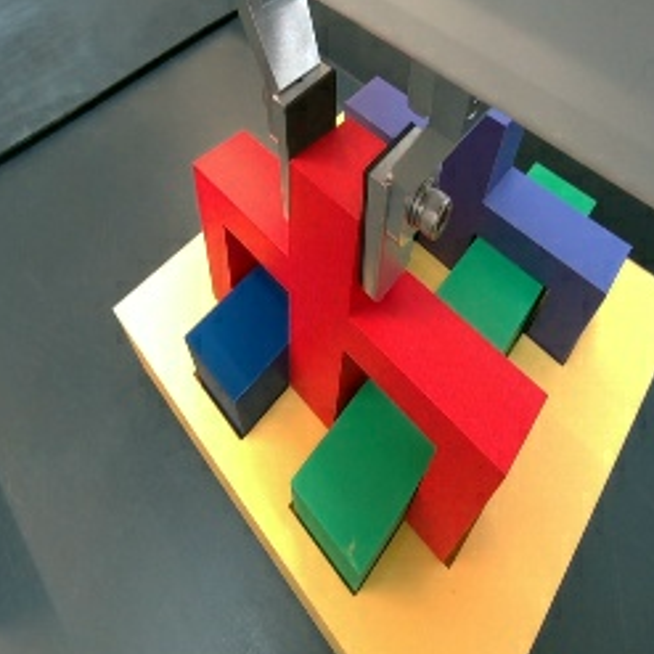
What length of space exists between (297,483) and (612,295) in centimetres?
19.8

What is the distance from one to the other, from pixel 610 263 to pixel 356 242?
0.14m

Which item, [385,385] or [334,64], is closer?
[385,385]

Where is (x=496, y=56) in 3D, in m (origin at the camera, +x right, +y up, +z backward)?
(0.028, 0.034, -0.068)

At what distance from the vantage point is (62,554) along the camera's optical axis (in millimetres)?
225

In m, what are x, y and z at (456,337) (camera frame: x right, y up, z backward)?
(0.044, -0.003, -0.141)

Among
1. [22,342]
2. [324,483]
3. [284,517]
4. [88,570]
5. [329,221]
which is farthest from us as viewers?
[22,342]

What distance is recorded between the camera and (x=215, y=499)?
23.9 cm

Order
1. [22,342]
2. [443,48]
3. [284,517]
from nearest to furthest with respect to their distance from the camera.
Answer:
[443,48] → [284,517] → [22,342]

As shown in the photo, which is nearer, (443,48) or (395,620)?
(443,48)

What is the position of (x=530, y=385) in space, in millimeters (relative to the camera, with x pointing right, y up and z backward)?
(66, -14, -134)

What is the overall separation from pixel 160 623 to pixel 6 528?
4.00 inches

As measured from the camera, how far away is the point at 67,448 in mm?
250

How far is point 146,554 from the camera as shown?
0.23 m

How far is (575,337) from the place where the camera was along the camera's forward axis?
0.664 feet

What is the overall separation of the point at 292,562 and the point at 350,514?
0.04 metres

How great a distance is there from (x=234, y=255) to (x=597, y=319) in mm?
198

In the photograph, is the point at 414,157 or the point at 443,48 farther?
the point at 414,157

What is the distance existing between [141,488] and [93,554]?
34 mm

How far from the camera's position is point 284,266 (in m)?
0.16

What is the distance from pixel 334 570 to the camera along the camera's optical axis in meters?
0.17

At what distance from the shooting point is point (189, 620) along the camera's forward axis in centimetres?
21.2

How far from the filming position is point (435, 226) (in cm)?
11.1
